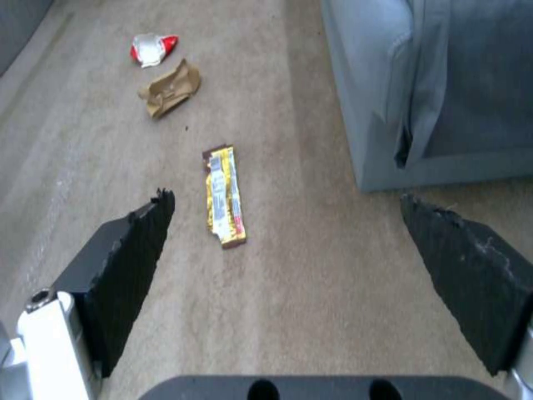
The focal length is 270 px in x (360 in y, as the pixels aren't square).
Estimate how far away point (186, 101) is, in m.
0.802
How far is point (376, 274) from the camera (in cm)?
48.3
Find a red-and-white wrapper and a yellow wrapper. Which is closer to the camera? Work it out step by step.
Red-and-white wrapper: pixel (150, 48), depth ≈ 92.5 cm
Yellow wrapper: pixel (225, 211), depth ≈ 58.6 cm
Depths: 58.6 < 92.5
Answer: yellow wrapper
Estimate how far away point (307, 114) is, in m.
0.701
